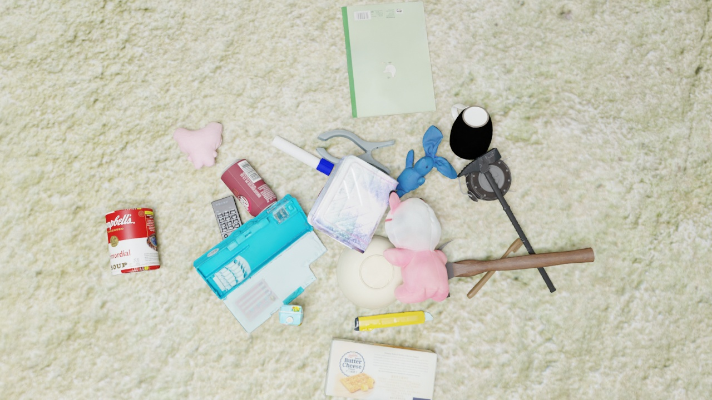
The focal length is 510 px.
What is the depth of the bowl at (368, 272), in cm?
100.9
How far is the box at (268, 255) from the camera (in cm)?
100.0
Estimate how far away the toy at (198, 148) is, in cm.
102.5
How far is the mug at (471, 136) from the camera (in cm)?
104.1
